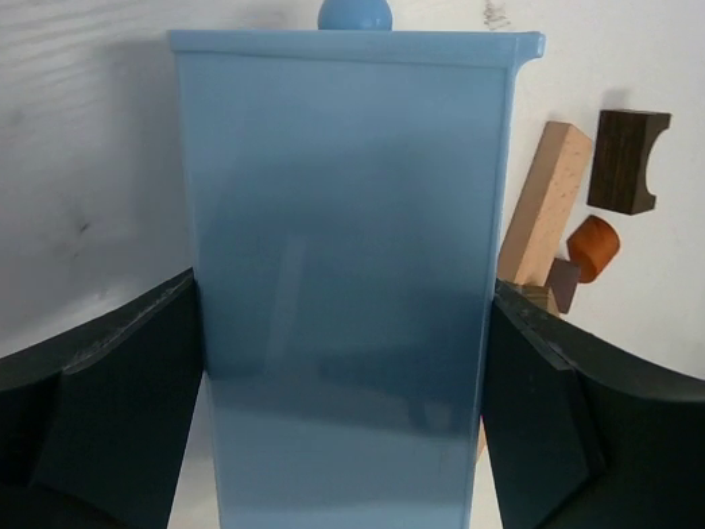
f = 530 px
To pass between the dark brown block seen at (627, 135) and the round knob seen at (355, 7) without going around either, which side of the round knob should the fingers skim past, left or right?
Right.
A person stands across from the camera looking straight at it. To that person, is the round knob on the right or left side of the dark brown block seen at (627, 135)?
Right.
